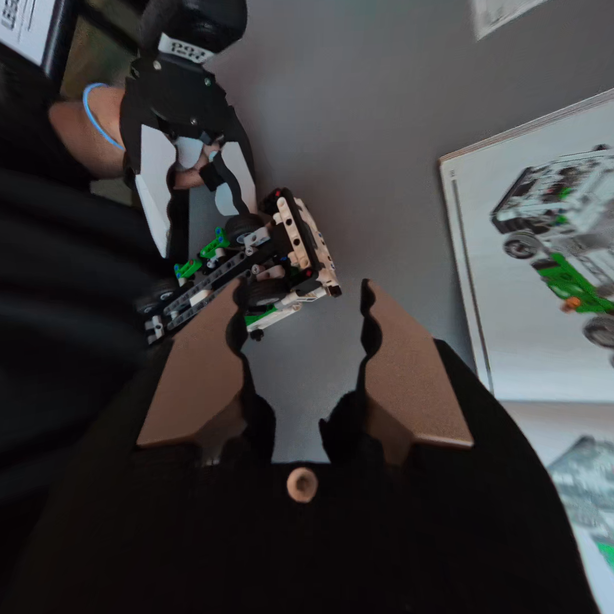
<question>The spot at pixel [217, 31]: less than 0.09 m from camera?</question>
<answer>No.</answer>
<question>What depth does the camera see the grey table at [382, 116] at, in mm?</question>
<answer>231 mm.</answer>
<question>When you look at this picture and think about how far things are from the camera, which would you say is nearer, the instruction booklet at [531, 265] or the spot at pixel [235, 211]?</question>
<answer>The instruction booklet at [531, 265].</answer>
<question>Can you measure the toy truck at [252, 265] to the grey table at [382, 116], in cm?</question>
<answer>18.0 cm.</answer>
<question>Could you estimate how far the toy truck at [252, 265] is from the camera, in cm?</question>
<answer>20.0 cm.</answer>
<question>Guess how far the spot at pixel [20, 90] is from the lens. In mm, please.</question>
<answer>329 mm.</answer>
